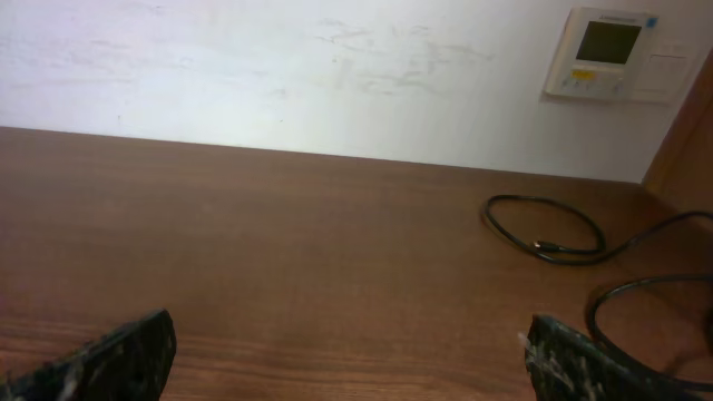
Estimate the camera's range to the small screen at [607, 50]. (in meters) 0.544 meters
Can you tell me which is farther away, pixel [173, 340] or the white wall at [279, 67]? The white wall at [279, 67]
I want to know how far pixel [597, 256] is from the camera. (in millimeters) 444 millimeters
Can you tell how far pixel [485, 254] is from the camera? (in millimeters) 421 millimeters
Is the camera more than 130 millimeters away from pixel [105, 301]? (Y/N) Y
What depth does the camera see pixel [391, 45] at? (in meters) 0.543 meters
